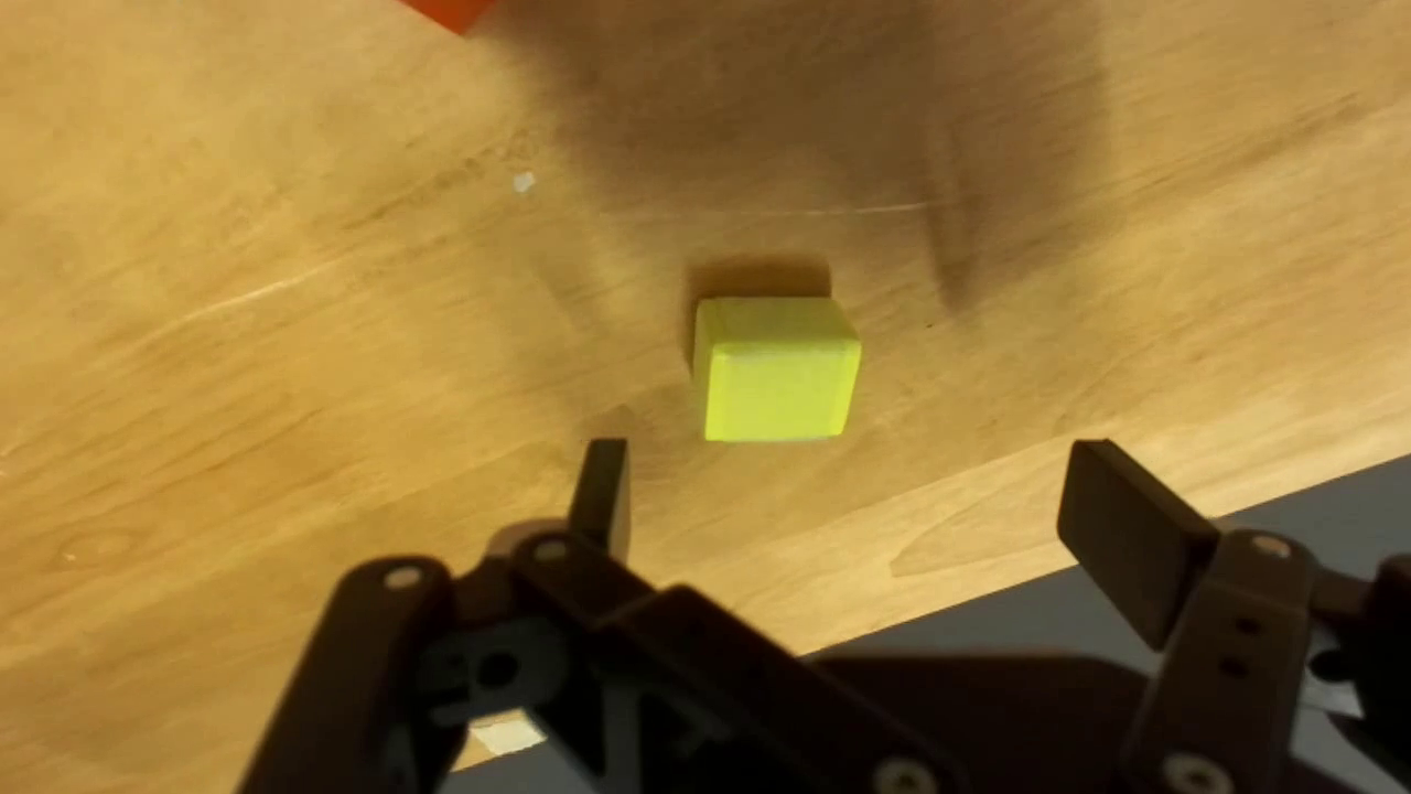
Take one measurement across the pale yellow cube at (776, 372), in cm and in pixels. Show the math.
True size: about 3.6 cm
Opposite edges: (776, 293), (776, 441)
Size in the image = 441 - 293 = 148 px
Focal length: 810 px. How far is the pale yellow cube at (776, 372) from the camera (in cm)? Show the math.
Depth = focal length * true size / size in the image = 810 * 3.6 / 148 = 19.7 cm
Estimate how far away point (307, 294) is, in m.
0.186
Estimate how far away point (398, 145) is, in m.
0.166
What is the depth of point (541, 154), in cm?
17.0
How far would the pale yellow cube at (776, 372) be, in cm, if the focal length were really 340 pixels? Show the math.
Depth = focal length * true size / size in the image = 340 * 3.6 / 148 = 8.3 cm
